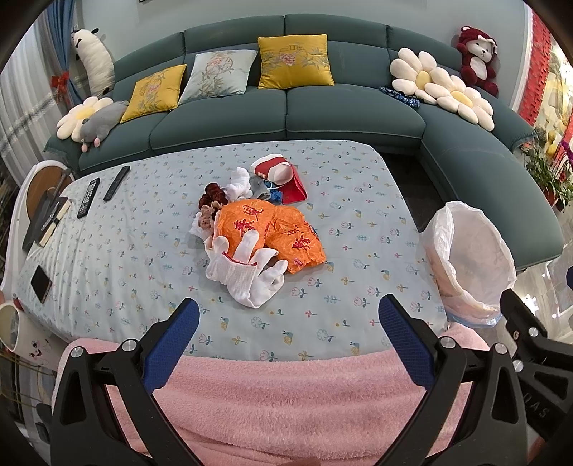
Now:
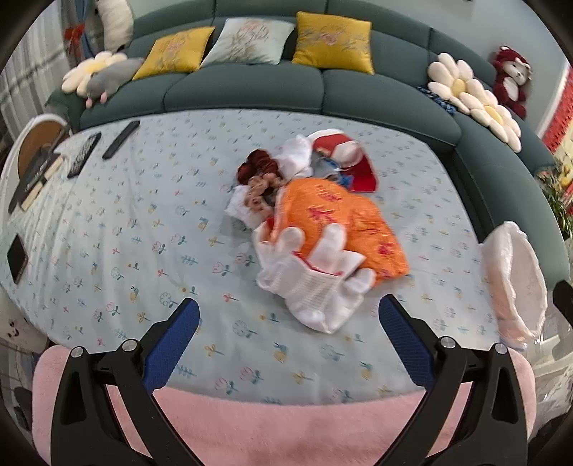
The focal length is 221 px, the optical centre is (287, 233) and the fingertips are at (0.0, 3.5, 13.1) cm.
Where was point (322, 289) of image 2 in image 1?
[246, 276]
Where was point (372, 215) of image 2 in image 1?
[294, 219]
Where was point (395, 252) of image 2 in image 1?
[310, 245]
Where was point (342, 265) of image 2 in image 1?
[258, 258]
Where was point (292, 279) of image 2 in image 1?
[224, 270]
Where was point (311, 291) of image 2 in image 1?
[239, 278]
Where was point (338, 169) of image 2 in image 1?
[271, 187]
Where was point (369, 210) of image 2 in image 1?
[292, 216]
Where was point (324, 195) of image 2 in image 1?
[248, 211]
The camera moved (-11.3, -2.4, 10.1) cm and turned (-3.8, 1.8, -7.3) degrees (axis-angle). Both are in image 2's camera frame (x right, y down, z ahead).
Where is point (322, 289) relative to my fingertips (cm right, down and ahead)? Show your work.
Same point in image 1: (246, 276)
Lens distortion: small
Corrected for the turn = (246, 276) rotated by (3.8, -1.8, 7.3) degrees = (235, 255)
Disparity in x = 235 - 322 = -87 px
Pixels from centre = 235 - 287 = -52 px
Depth = (focal length * move right - pixels from centre * move ahead) / disparity = (221 * (-11.3) - (-52) * 10.1) / (-87) = (-2497.3 - (-525.2)) / (-87) = -1972.1 / (-87) = 22.7 cm
Right of the camera ≈ 3.7 cm
Down from the camera ≈ 6.0 cm
Offset = (right, down, depth) - fingertips = (3.7, 6.0, 22.7) - (0.0, 3.5, 13.1) = (3.7, 2.5, 9.6) cm
Would the fingertips close on that exact spot? no
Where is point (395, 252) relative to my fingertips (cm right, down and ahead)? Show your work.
Same point in image 1: (310, 245)
Lens distortion: too large to triangulate
Depth ≈ 25.7 cm
Right of the camera ≈ 13.8 cm
Down from the camera ≈ 2.5 cm
Offset = (right, down, depth) - fingertips = (13.8, 2.5, 25.7) - (0.0, 3.5, 13.1) = (13.8, -1.0, 12.6) cm
Would the fingertips close on that exact spot? no
